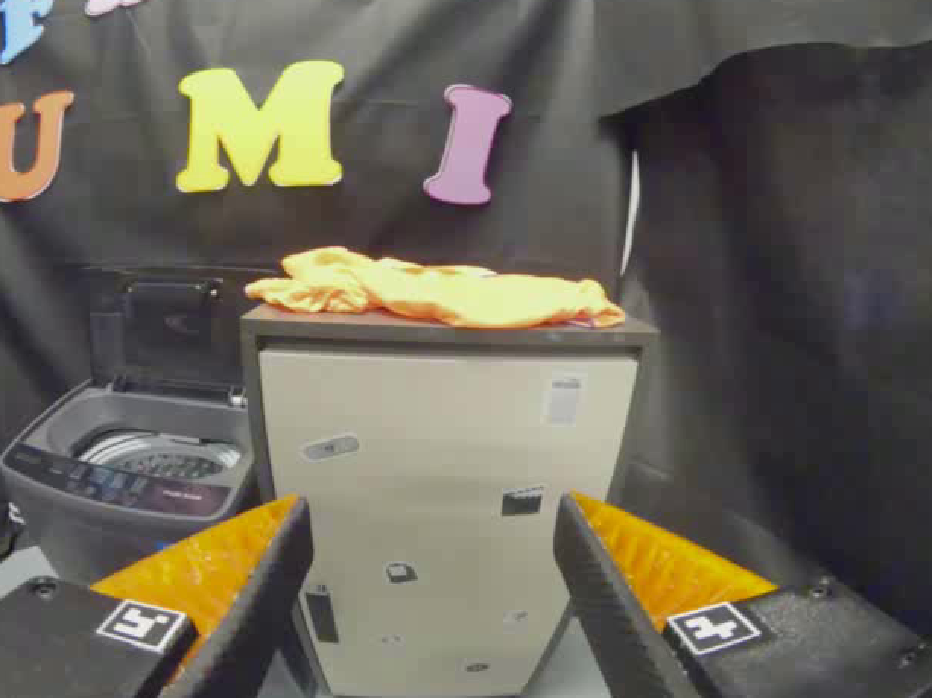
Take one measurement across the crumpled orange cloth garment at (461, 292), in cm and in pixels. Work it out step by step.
Physical size ~ 34.8 cm
Opposite edges: (277, 278), (616, 304)
Size in pixels = sqrt((616 - 277)**2 + (304 - 278)**2) = 340 px
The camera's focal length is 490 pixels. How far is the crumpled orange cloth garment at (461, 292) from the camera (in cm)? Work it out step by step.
Distance = focal length * physical size / size in pixels = 490 * 34.8 / 340 = 50.2 cm
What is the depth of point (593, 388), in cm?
46.5
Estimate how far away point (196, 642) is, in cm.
6.4
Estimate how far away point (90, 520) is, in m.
0.431
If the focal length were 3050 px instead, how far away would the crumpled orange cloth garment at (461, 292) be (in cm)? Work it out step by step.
Distance = focal length * physical size / size in pixels = 3050 * 34.8 / 340 = 312.2 cm
